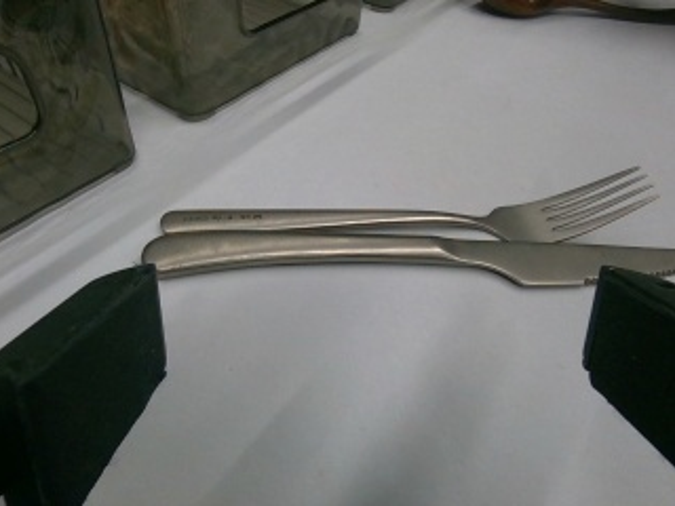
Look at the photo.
Question: Which is farther from the spot the photo was taken from, the surface at (98, 89) or the surface at (205, 407)?
Answer: The surface at (98, 89)

Question: Which is farther from the spot the photo was taken from, the steel fork at (414, 220) or the surface at (121, 469)?
Answer: The steel fork at (414, 220)

Question: Which is farther from the spot the photo was taken from, the surface at (633, 117) or the surface at (376, 224)?
Answer: The surface at (633, 117)

Question: Which is farther from the spot the photo was taken from, the surface at (93, 148) or the surface at (321, 98)?
Answer: The surface at (321, 98)

